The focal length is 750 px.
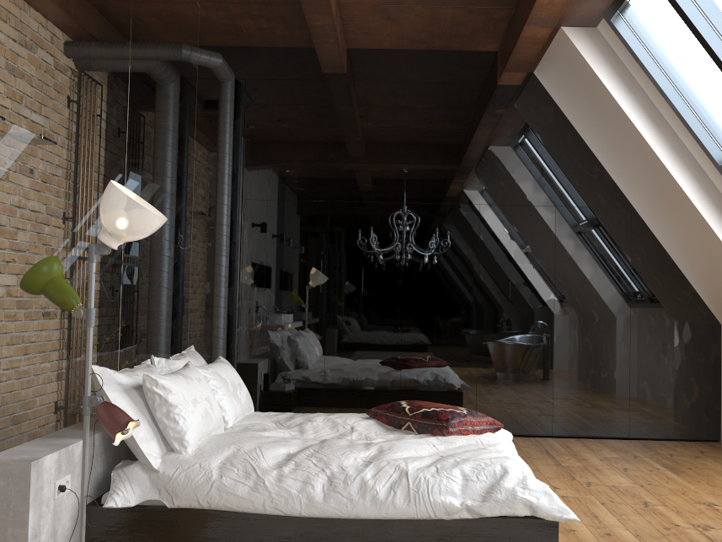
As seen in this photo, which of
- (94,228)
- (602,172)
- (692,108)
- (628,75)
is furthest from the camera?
(602,172)

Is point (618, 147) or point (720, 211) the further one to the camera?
point (618, 147)

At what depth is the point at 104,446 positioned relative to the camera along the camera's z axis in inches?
140

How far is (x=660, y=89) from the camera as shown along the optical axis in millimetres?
5140

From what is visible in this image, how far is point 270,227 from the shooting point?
6587 millimetres

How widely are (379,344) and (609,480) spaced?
2336 mm

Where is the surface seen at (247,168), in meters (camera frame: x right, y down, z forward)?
(-1.00, -0.91, 6.62)

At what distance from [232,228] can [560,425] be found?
10.9 ft

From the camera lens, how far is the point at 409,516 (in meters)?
3.23

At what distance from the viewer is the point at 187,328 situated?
565cm

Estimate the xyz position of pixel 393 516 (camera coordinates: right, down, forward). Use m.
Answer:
(0.14, 1.06, 3.23)

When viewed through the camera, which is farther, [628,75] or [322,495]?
[628,75]

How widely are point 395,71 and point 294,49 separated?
0.92 meters

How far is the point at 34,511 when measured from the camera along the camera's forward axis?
9.42ft

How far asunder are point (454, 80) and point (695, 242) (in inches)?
96.3

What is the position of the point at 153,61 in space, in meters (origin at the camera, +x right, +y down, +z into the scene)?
(-1.30, -1.31, 4.75)

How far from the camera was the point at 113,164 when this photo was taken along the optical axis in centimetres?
412

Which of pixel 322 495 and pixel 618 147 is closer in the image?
pixel 322 495

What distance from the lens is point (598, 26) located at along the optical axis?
213 inches

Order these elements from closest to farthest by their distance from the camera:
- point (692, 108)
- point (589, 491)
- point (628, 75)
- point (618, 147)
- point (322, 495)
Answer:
point (322, 495) → point (589, 491) → point (692, 108) → point (628, 75) → point (618, 147)

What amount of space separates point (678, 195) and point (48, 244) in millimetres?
4322

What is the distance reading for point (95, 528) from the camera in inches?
131

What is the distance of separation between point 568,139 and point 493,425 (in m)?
3.21
